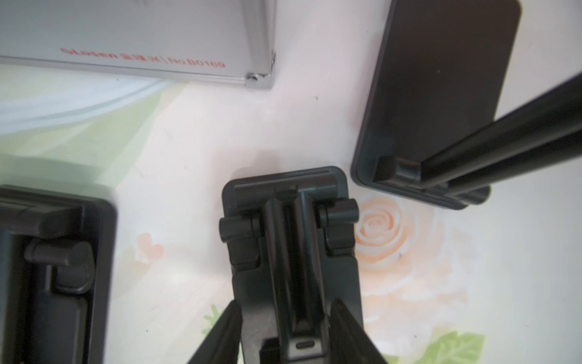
Q1. wrist cam says up or down from the tool axis for the folded phone stand located at (292,268)? Reply in plain English.
A1. Camera frame says up.

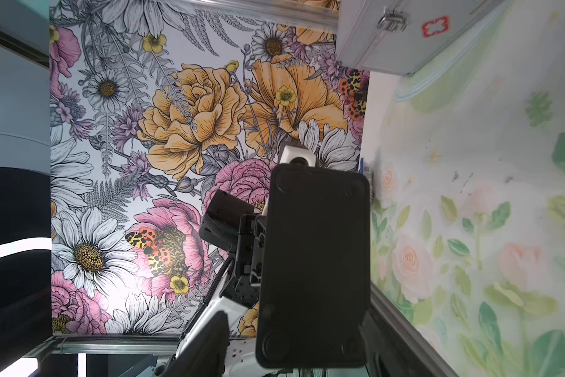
Q2. wrist cam says up or down from the tool axis for the silver case located at (407,32)? Reply in plain English.
A2. Camera frame says up.

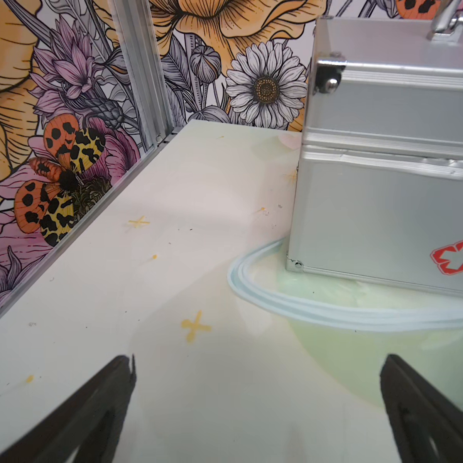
Q3. wrist cam says up or down from the tool axis for the closed silver case located at (459,161)? Reply in plain English.
A3. Camera frame says up.

